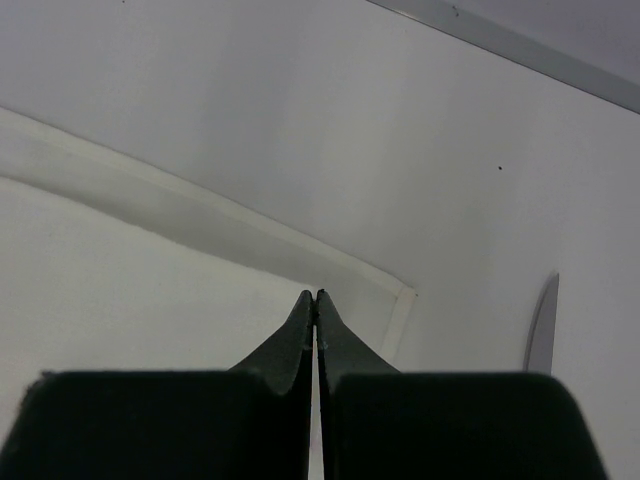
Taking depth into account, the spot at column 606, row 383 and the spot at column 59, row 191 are 37.5 cm apart.
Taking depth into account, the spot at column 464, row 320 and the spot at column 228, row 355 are 15.2 cm apart.
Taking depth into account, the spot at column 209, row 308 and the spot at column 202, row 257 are 3.1 cm apart.
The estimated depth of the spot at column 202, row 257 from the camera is 23.3 cm.
